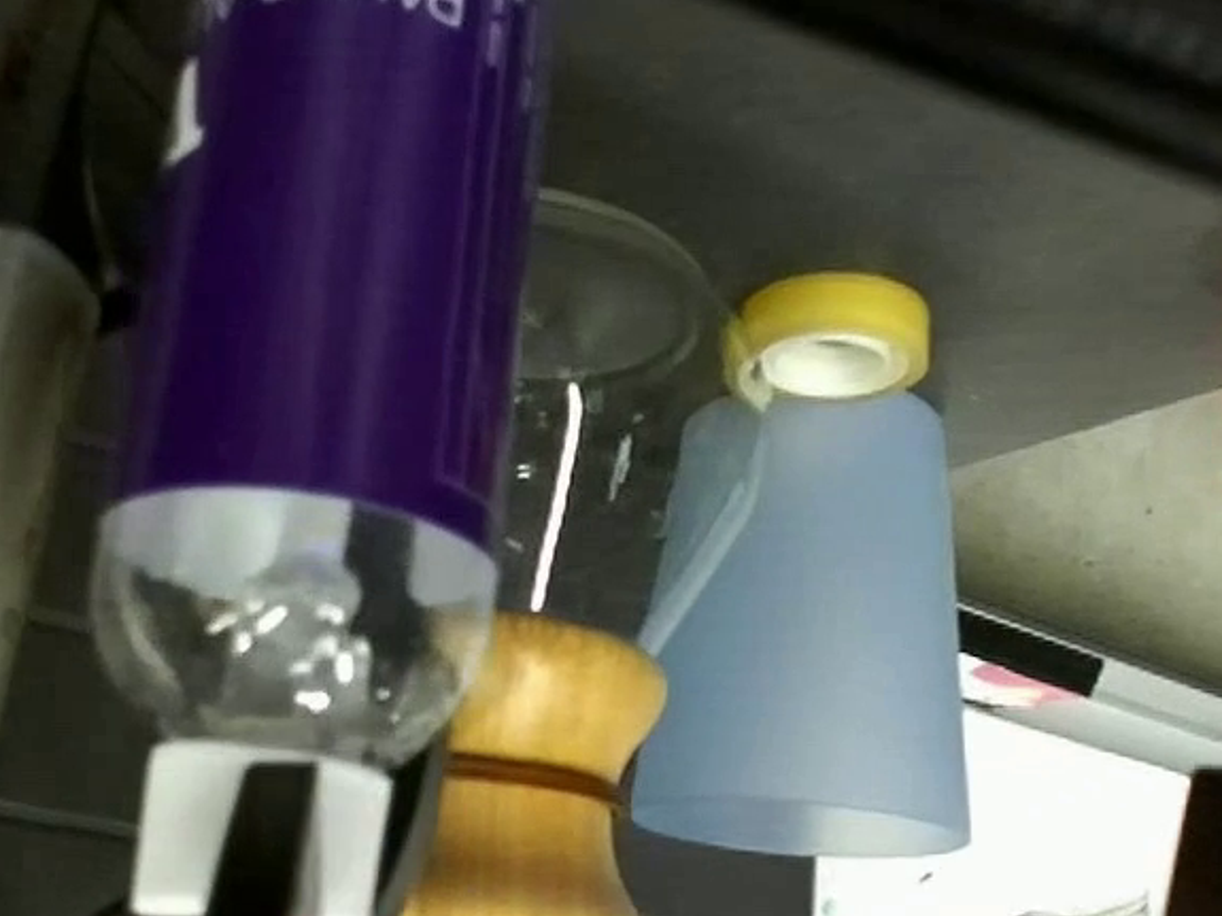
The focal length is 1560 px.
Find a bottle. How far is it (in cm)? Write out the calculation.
Pixel: (298, 579)
Endpoints: (135, 389), (503, 442)
Apparent span = sqrt((503 - 135)^2 + (442 - 389)^2) = 372 px
Physical span ≈ 4.2 cm
Distance = focal length * physical span / apparent span = 1560 * 4.2 / 372 = 17.6 cm
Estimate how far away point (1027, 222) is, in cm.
33.5
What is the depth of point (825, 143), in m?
0.32
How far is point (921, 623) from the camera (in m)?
0.39
